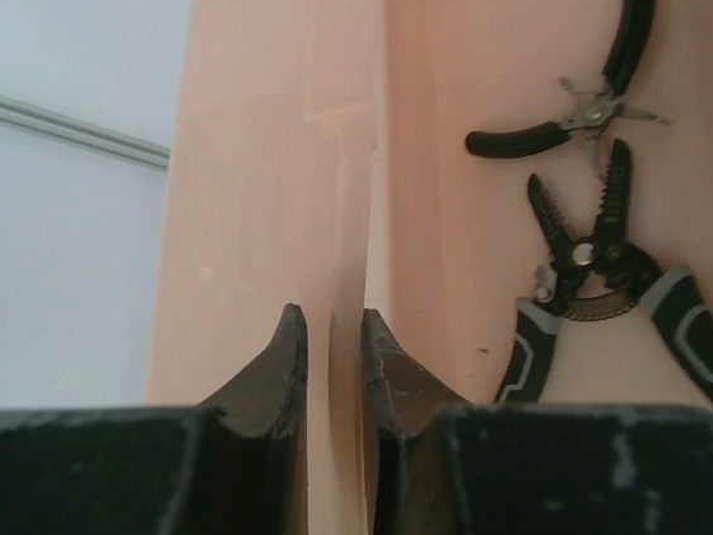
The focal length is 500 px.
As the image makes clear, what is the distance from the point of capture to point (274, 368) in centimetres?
9.7

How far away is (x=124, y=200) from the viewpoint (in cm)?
79.1

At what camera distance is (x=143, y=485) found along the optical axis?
31 mm

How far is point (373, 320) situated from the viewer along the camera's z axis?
0.131 m

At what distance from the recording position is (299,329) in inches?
4.88

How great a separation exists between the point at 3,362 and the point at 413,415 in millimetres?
716

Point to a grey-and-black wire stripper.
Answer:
[599, 270]

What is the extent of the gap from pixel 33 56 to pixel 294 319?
0.729m

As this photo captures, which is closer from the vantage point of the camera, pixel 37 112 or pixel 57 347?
pixel 57 347

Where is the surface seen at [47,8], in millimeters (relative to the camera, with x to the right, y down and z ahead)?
(-379, -318, 588)

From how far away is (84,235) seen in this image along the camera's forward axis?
2.405 feet

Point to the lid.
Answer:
[332,208]

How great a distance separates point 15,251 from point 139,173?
0.762 ft

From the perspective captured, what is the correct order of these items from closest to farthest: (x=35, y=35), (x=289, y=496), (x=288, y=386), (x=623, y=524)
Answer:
1. (x=623, y=524)
2. (x=289, y=496)
3. (x=288, y=386)
4. (x=35, y=35)

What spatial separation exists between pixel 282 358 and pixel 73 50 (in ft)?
2.386

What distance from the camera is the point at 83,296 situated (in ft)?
2.302

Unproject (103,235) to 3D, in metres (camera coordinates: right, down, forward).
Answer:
(-0.389, -0.050, 0.751)

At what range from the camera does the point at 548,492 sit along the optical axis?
0.031 metres

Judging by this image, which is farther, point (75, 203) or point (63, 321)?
point (75, 203)
